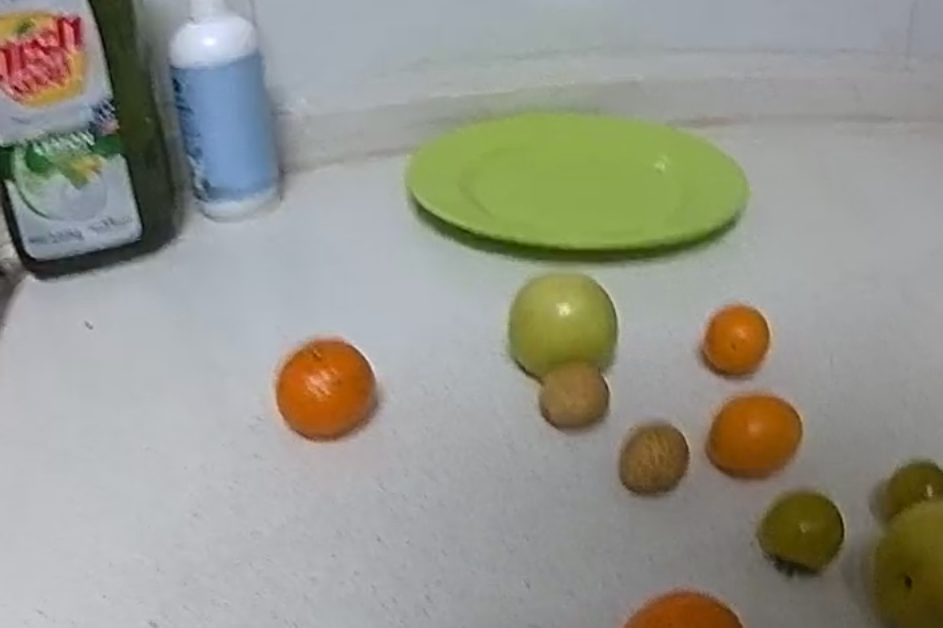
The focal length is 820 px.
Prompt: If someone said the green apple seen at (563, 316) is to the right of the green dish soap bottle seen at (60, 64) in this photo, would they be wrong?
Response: No.

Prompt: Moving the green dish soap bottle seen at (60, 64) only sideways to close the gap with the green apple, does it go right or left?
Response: Right.

